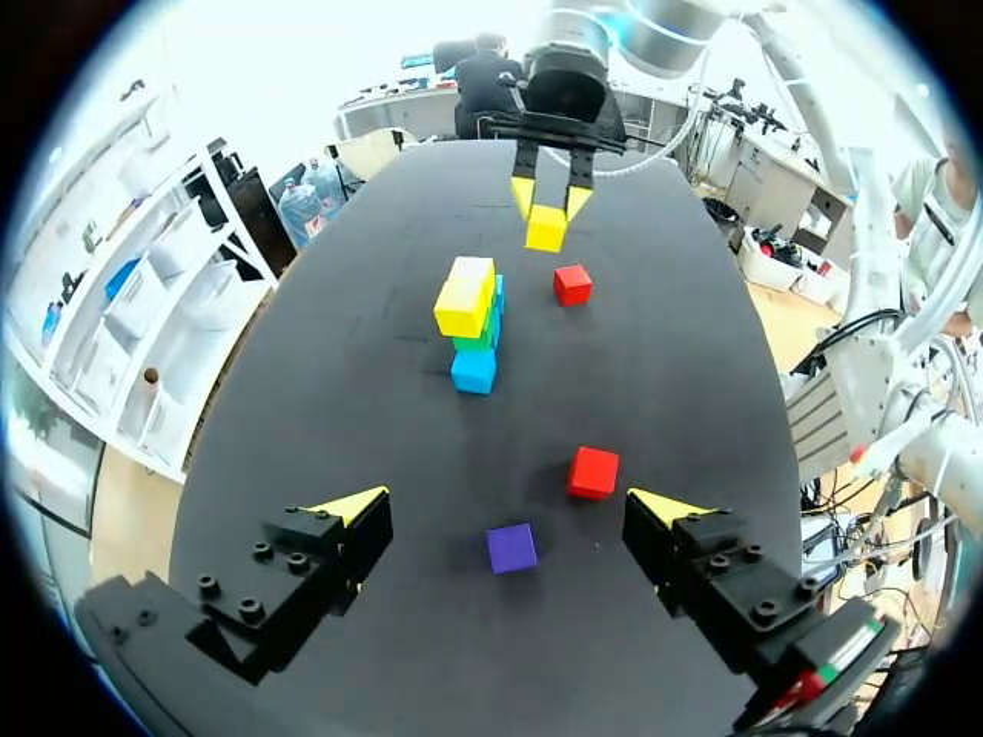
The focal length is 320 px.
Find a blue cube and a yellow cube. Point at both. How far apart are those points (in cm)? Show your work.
Blue cube: at (472, 369), depth ≈ 26.4 cm
Yellow cube: at (547, 221), depth ≈ 25.1 cm
Offset across the image ≈ 14.0 cm
Depth offset = 26.4 - 25.1 = 1.3 cm
Distance = √(offset across the image² + depth offset²) = √(14.0² + 1.3²) = 14.1 cm
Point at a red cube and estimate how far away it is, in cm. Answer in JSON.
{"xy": [595, 467], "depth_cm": 21.8}
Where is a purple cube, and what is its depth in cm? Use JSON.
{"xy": [510, 544], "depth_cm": 19.2}
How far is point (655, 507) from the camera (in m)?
0.084
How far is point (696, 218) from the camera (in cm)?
44.6
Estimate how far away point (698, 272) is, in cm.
36.9
